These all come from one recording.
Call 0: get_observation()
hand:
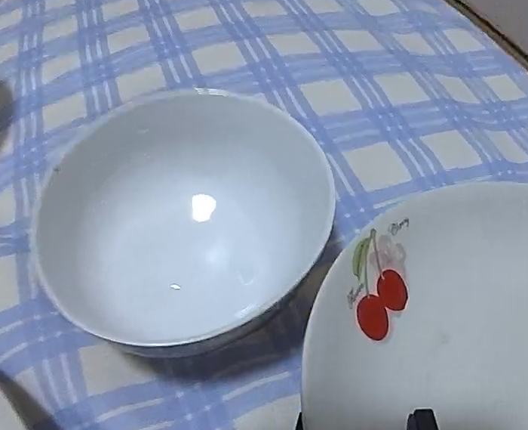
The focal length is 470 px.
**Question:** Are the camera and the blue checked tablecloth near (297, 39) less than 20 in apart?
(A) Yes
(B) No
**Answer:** (A)

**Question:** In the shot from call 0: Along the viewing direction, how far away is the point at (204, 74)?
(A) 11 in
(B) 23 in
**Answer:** (A)

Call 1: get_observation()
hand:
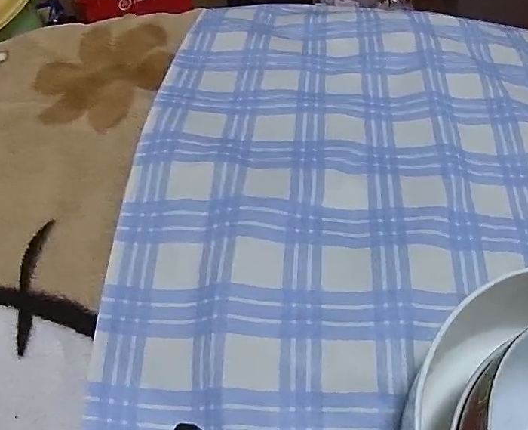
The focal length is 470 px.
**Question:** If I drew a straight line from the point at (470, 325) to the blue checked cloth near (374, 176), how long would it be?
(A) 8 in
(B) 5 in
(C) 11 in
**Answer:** (B)

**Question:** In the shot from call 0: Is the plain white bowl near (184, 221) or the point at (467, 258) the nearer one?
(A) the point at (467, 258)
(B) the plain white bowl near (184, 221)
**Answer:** (A)

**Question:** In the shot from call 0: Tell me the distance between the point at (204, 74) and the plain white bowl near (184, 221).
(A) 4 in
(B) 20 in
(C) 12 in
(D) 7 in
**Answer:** (A)

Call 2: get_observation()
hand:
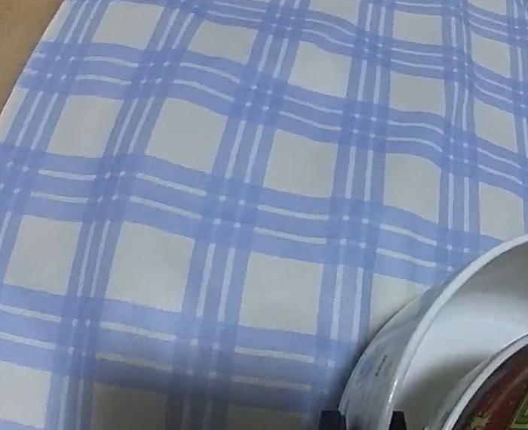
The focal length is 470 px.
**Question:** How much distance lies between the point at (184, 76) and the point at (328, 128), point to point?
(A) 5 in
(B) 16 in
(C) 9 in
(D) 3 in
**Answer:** (D)

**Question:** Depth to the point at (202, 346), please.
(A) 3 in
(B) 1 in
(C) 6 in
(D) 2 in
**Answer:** (C)

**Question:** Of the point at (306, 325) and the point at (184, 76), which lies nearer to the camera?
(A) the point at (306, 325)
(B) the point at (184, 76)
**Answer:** (A)

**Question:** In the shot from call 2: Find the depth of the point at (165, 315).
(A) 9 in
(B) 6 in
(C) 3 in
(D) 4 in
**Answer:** (B)

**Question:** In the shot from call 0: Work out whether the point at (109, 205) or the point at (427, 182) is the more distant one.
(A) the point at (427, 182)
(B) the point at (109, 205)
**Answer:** (A)

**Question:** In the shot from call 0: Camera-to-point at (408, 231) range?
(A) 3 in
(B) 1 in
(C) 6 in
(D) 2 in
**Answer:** (C)

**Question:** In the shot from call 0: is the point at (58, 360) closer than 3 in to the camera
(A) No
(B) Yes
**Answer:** (A)

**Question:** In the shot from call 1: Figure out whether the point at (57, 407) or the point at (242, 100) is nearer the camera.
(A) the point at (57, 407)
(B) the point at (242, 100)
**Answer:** (A)

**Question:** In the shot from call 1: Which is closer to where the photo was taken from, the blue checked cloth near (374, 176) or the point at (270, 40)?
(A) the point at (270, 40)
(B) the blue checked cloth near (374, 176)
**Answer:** (B)

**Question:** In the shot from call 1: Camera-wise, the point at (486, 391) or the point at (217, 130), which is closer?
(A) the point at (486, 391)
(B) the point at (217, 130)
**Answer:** (A)

